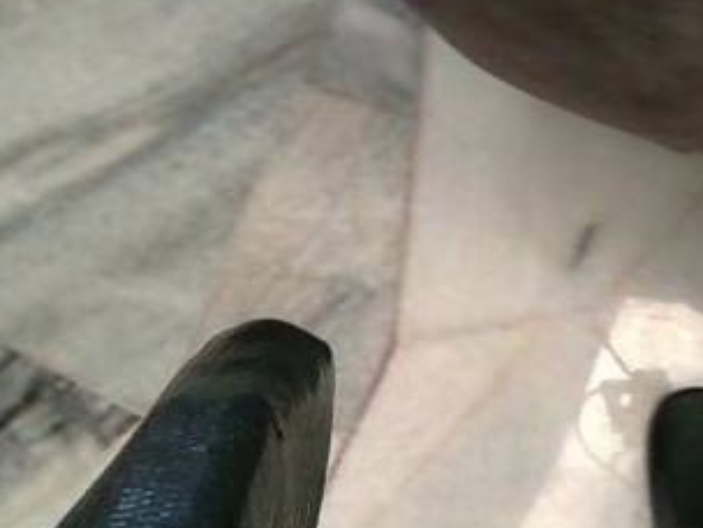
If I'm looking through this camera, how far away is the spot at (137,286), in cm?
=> 71.9 centimeters
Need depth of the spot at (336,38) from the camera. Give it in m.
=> 0.695 meters
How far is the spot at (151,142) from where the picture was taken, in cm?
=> 73.2 centimeters
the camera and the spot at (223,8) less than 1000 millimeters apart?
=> yep
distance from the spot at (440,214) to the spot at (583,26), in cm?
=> 31.6 centimeters
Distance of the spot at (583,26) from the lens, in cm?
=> 34.8 centimeters
